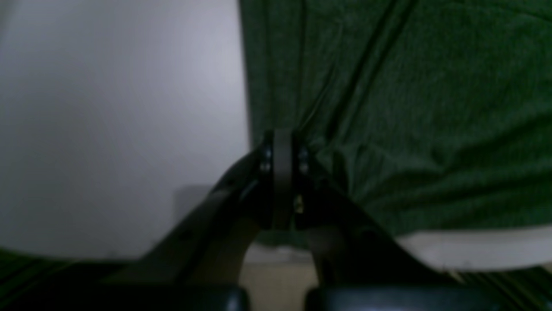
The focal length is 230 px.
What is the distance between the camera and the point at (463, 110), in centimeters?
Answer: 15.8 centimeters or so.
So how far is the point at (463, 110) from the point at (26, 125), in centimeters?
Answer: Looks like 33.8 centimeters.
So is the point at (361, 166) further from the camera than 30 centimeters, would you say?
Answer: nope
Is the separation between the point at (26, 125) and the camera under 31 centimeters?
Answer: yep
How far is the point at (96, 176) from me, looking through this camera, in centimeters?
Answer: Roughly 18.6 centimeters from the viewpoint.
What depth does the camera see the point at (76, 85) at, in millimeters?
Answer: Its depth is about 184 millimeters.
